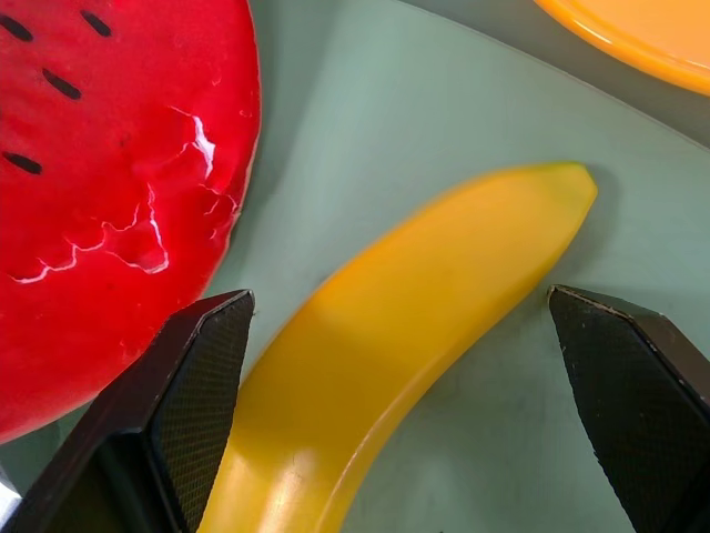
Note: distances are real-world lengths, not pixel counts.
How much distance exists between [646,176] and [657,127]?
1.1 centimetres

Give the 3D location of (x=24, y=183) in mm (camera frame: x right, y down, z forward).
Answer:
(-74, -19, 99)

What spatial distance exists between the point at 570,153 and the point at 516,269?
3.4cm

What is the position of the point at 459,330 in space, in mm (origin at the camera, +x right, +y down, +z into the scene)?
(23, 14, 92)

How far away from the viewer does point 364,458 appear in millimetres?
88

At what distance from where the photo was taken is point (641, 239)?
0.10 meters

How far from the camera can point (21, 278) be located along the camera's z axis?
9.8 centimetres

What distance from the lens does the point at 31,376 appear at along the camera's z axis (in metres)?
0.10

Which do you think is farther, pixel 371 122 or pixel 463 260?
pixel 371 122

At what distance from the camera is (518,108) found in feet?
0.36

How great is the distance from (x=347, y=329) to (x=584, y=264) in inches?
2.25

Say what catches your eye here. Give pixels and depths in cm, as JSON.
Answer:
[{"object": "banana", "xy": [388, 333], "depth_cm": 9.4}]

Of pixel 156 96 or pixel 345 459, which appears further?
pixel 156 96

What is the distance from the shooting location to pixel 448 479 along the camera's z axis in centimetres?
10.1

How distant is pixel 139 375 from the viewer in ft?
0.21

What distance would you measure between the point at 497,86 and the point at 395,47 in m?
0.03

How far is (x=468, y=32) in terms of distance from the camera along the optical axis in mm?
116
